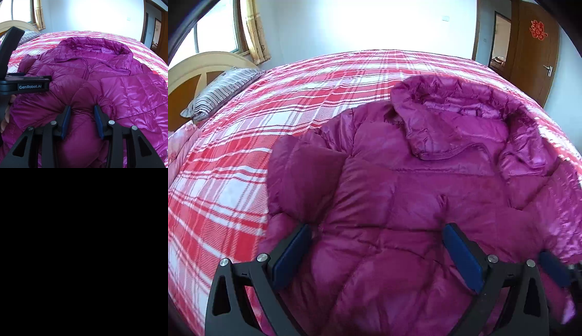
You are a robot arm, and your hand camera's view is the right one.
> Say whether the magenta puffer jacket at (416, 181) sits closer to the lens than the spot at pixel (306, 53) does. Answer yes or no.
yes
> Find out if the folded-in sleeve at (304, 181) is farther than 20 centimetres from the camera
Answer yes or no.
no
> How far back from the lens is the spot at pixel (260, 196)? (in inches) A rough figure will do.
around 6 inches
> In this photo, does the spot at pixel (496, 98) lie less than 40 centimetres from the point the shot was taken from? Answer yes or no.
yes
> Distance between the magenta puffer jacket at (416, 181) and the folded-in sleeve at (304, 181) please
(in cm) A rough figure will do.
around 9 centimetres
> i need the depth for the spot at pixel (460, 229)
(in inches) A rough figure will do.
around 4 inches
